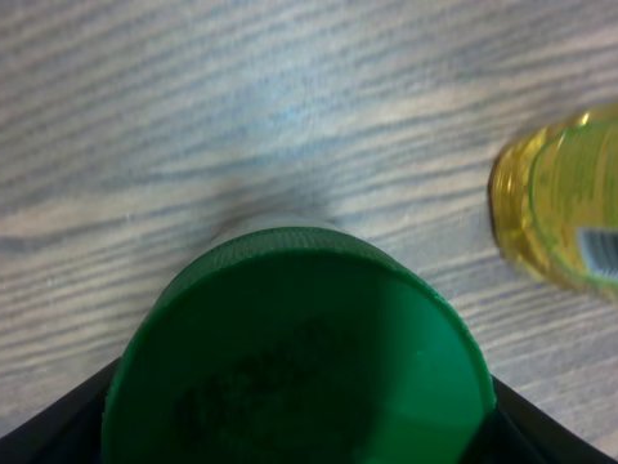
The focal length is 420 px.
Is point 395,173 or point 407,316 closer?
point 407,316

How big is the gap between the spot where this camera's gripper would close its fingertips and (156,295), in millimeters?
85

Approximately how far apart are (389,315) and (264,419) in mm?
27

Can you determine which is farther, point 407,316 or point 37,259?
point 37,259

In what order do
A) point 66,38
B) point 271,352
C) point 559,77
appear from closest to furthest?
point 271,352 < point 66,38 < point 559,77

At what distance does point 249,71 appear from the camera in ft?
0.517

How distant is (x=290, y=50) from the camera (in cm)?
15.9

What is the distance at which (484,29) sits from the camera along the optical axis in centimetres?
16.6

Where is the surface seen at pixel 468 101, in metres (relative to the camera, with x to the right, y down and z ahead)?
(0.063, -0.052, 0.167)

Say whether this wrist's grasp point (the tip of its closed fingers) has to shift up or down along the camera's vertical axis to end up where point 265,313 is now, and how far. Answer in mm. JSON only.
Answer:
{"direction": "up", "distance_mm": 21}

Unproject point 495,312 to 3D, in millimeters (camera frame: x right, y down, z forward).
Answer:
(77, 33, 175)

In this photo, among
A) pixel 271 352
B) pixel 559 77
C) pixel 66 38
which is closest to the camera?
pixel 271 352

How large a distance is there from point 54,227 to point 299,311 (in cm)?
12.9

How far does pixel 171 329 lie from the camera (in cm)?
6.4

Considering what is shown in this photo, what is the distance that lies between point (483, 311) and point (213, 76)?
0.142 m

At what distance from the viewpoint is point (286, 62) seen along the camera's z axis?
15.9 centimetres

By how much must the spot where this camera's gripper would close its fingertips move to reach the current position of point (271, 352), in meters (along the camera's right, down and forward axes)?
(-0.002, -0.015, -0.028)

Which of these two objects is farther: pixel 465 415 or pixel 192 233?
pixel 192 233

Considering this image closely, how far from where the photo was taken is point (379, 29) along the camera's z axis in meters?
0.162

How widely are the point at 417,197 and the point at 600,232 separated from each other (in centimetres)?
6.4

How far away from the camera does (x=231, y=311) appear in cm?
6.5

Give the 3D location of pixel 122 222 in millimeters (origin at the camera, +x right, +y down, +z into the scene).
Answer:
(-71, -4, 156)

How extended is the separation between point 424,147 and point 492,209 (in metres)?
0.038

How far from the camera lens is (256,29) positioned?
15.7cm

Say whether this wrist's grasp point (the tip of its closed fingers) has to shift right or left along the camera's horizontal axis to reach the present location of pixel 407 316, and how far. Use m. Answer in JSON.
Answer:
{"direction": "right", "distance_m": 0.020}

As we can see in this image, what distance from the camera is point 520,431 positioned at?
0.216 feet

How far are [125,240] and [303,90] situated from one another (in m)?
0.089
